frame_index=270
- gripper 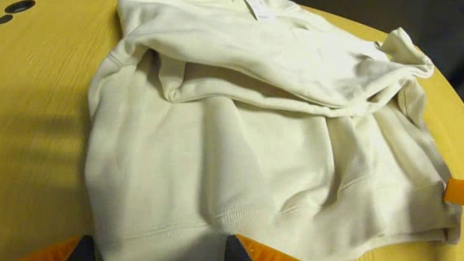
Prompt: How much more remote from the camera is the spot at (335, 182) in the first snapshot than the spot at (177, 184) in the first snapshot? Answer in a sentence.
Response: The spot at (335, 182) in the first snapshot is more remote from the camera than the spot at (177, 184) in the first snapshot by 0.031 m.

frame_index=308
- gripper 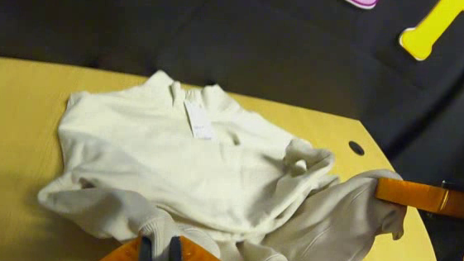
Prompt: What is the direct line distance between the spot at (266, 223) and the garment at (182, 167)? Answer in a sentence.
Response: Measured point to point, the spot at (266, 223) and the garment at (182, 167) are 0.143 m apart.

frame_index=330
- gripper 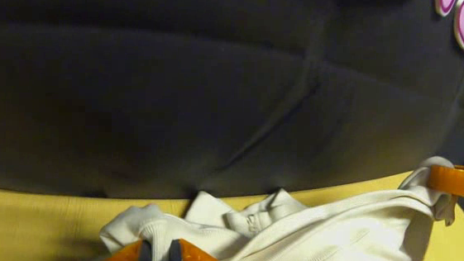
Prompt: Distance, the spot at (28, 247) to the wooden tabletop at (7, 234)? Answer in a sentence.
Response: Measured point to point, the spot at (28, 247) and the wooden tabletop at (7, 234) are 0.034 m apart.

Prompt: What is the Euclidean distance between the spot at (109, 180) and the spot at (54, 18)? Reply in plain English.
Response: Straight-line distance, the spot at (109, 180) to the spot at (54, 18): 0.186 m.

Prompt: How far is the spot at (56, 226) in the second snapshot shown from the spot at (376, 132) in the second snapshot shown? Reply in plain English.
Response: Straight-line distance, the spot at (56, 226) in the second snapshot shown to the spot at (376, 132) in the second snapshot shown: 0.938 m.

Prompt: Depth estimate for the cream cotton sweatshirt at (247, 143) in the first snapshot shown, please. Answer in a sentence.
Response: Looking through the camera, the cream cotton sweatshirt at (247, 143) in the first snapshot shown is about 0.207 m away.

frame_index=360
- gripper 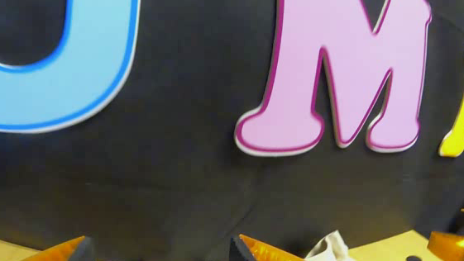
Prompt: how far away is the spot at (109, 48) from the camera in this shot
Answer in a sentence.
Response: Looking through the camera, the spot at (109, 48) is about 0.229 m away.

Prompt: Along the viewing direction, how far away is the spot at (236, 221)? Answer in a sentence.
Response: From the viewpoint of this photo, the spot at (236, 221) is 0.371 m away.

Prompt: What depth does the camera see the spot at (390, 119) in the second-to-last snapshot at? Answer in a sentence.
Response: The camera is separated from the spot at (390, 119) in the second-to-last snapshot by 0.261 m.

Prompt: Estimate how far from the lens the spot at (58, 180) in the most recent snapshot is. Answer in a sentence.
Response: From the lens, the spot at (58, 180) in the most recent snapshot is about 0.278 m away.

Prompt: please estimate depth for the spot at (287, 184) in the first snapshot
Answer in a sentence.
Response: The spot at (287, 184) in the first snapshot lies at roughly 0.201 m from the camera.

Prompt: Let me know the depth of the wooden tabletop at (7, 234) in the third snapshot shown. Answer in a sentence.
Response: The camera's distance to the wooden tabletop at (7, 234) in the third snapshot shown comes out to 0.201 m.

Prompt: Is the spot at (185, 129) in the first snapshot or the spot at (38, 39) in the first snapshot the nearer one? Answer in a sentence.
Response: Comparing the spot at (185, 129) in the first snapshot with the spot at (38, 39) in the first snapshot, the nearer to the camera is the spot at (185, 129) in the first snapshot.

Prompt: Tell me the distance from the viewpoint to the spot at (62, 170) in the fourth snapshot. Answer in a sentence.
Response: The spot at (62, 170) in the fourth snapshot lies at roughly 0.273 m from the camera.

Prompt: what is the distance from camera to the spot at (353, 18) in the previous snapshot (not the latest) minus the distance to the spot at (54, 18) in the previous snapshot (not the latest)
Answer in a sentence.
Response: The depth offset of the spot at (353, 18) in the previous snapshot (not the latest) relative to the spot at (54, 18) in the previous snapshot (not the latest) is 0.048 m.

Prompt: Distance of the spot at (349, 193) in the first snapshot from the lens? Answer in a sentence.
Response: The picture puts the spot at (349, 193) in the first snapshot at a depth of 0.190 m.

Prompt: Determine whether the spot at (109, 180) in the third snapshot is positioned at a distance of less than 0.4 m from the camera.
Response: Yes.

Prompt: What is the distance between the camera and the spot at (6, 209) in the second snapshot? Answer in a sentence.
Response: From where the picture was taken, the spot at (6, 209) in the second snapshot is about 0.205 m away.

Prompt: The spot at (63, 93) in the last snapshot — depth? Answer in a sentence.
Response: The camera's distance to the spot at (63, 93) in the last snapshot comes out to 0.229 m.

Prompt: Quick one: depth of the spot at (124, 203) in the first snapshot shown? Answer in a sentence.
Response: The distance between the lens and the spot at (124, 203) in the first snapshot shown is 0.151 m.

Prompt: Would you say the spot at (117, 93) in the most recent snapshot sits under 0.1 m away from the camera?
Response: No.

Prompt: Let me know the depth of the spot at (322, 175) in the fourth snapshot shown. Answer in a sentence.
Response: The distance from the camera to the spot at (322, 175) in the fourth snapshot shown is 0.361 m.

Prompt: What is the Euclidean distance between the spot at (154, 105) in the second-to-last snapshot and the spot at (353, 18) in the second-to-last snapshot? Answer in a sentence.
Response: The actual distance between the spot at (154, 105) in the second-to-last snapshot and the spot at (353, 18) in the second-to-last snapshot is close to 0.147 m.

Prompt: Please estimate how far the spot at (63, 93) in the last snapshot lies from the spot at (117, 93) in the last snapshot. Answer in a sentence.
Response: As the crow flies, the spot at (63, 93) in the last snapshot to the spot at (117, 93) in the last snapshot is 0.059 m.

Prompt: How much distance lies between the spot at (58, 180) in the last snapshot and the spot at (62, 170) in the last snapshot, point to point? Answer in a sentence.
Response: The direct distance between the spot at (58, 180) in the last snapshot and the spot at (62, 170) in the last snapshot works out to 0.022 m.

